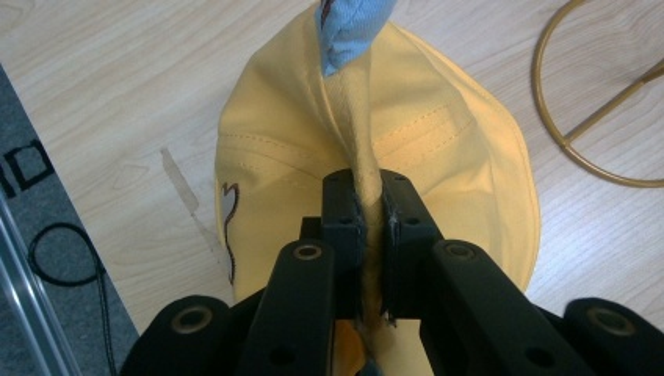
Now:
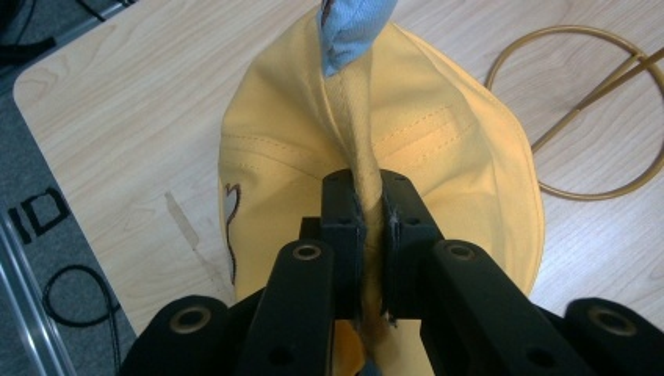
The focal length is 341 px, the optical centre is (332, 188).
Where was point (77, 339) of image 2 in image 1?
[64, 298]
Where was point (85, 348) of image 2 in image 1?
[72, 308]
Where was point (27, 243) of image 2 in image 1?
[11, 197]
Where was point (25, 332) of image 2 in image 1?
[9, 287]
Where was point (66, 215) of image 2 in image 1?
[52, 170]
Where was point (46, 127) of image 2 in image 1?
[20, 62]
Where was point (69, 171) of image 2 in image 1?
[49, 116]
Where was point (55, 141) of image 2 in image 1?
[32, 80]
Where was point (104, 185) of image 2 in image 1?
[90, 135]
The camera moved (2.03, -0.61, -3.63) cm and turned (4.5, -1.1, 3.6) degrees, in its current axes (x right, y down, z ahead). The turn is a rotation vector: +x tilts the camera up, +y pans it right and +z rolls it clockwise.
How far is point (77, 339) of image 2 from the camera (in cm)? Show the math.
Match in image 1: (64, 298)
Lens distortion: small
Corrected for the turn = (64, 298) rotated by (-4.5, 1.1, -3.6) degrees = (75, 343)
Disparity in y = 343 - 339 = 4 px, too small to triangulate
Depth by eye: about 88.5 cm
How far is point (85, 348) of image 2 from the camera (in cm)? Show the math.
Match in image 1: (72, 308)
Lens distortion: small
Corrected for the turn = (72, 308) rotated by (-4.5, 1.1, -3.6) degrees = (83, 353)
Disparity in y = 353 - 348 = 5 px, too small to triangulate
Depth by eye: about 88.1 cm
